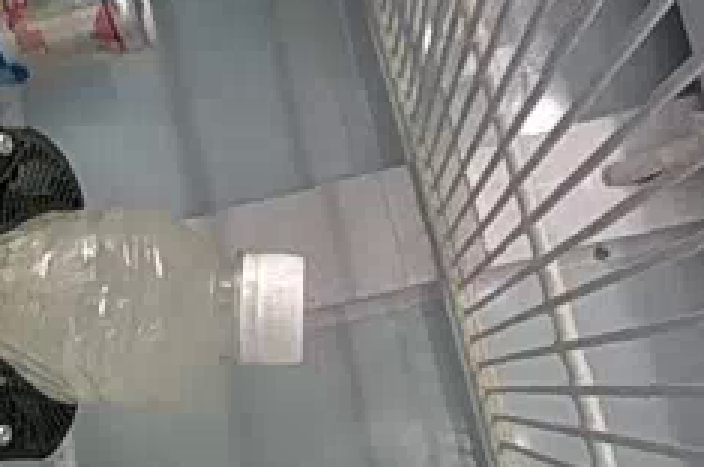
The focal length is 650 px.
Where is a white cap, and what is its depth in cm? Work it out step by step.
Location: (271, 270)
Edges: (271, 255), (271, 363)
Size in the image = 363 - 255 = 108 px
True size ≈ 2.8 cm
Depth = focal length * true size / size in the image = 650 * 2.8 / 108 = 16.9 cm
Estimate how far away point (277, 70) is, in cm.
48.2
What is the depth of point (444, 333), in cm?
44.7
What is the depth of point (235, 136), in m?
0.479
